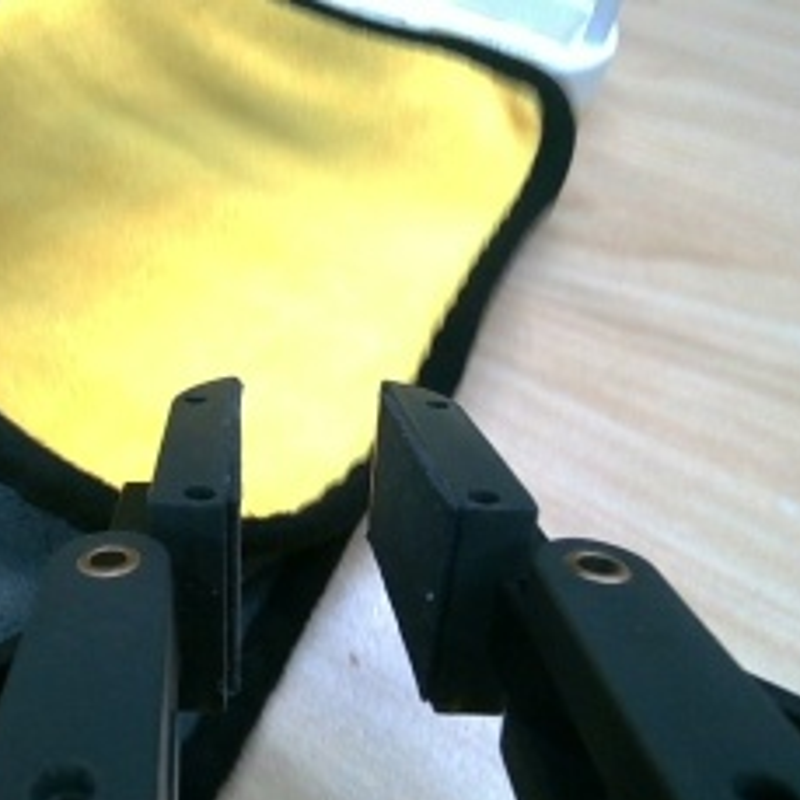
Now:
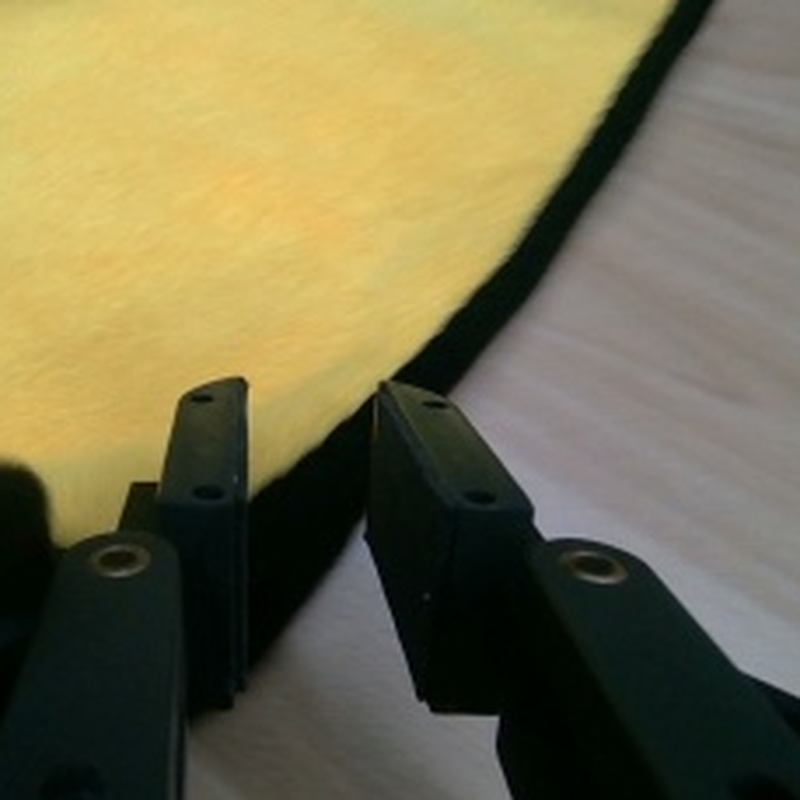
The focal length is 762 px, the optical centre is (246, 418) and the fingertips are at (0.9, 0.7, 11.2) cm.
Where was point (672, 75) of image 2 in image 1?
[521, 252]
